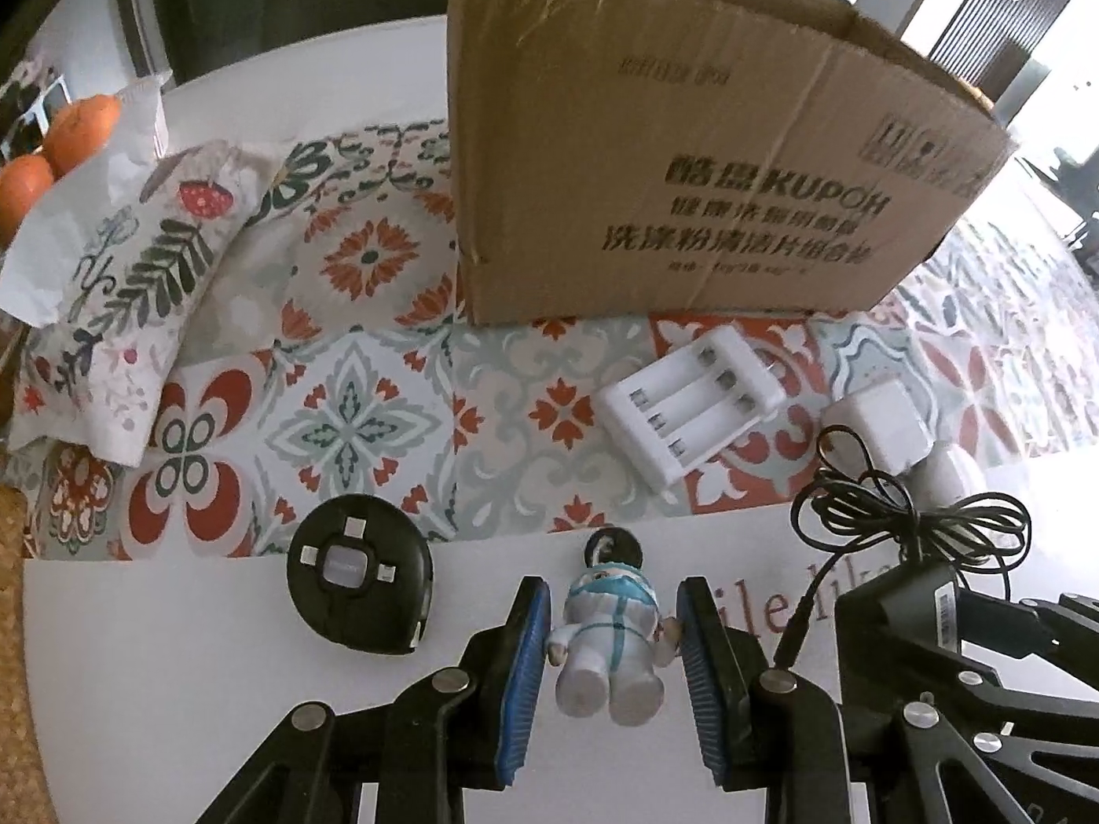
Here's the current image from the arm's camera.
(1) To slide the black round disc near [357, 585] until it touches the white battery charger near [690, 401], which way, right or left, must the black round disc near [357, 585] be pushed as seen in the image?
A. left
B. right
Solution: B. right
(2) Suppose a calibration error shifted a marker from the white battery charger near [690, 401] to the black round disc near [357, 585]. In which direction is the shift, left or right?
A. left
B. right
Solution: A. left
(3) Does the white battery charger near [690, 401] fall short of being as close to the camera as the black round disc near [357, 585]?
A. no
B. yes
Solution: B. yes
